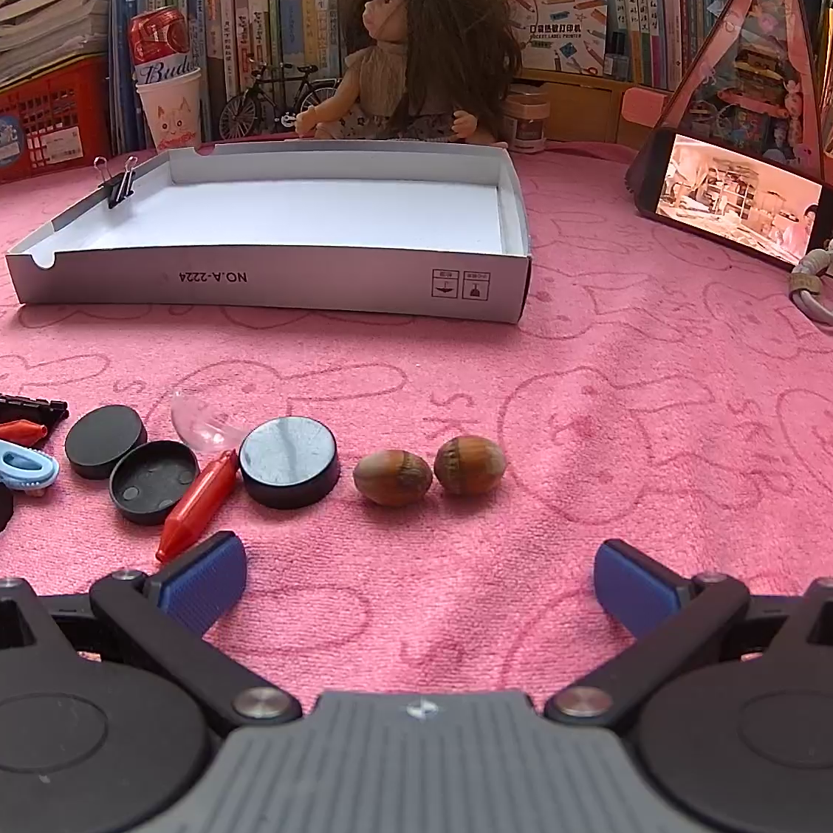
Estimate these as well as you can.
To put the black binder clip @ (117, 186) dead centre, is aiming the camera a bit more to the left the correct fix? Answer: yes
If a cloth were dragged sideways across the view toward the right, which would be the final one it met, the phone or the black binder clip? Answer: the phone
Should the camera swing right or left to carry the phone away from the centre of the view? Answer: left
